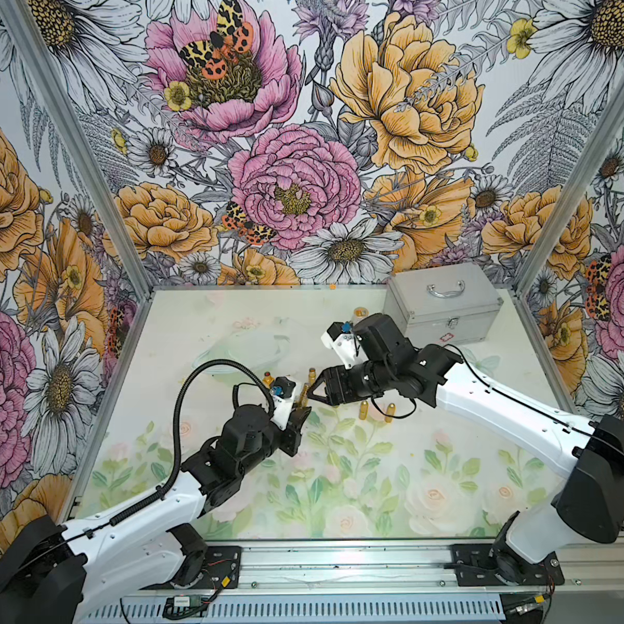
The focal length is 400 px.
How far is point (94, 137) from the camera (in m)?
0.915
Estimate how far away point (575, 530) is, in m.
0.484
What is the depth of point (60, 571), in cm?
41.3
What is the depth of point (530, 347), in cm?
111.3
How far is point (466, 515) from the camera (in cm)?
82.6
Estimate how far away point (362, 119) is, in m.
0.893
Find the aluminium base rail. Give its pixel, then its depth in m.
(350, 583), 0.768 m
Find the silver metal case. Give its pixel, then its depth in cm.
(463, 300), 100.4 cm
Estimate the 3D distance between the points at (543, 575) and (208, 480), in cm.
65.0
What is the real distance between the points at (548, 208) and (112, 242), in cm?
119.6
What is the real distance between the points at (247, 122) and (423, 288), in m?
0.578
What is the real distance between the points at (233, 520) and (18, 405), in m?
0.470
